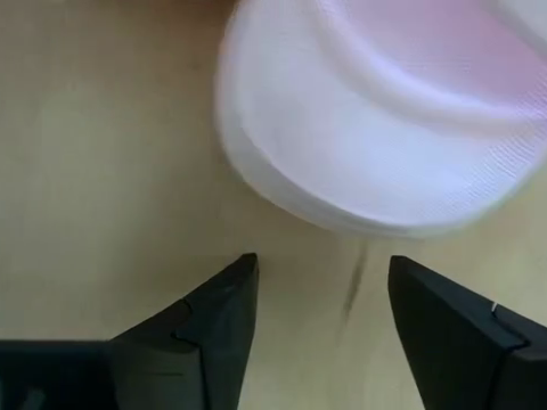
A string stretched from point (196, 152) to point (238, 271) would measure 3.6 centimeters.
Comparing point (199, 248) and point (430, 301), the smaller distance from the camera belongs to point (430, 301).
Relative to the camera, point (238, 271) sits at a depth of 9.0 centimeters.
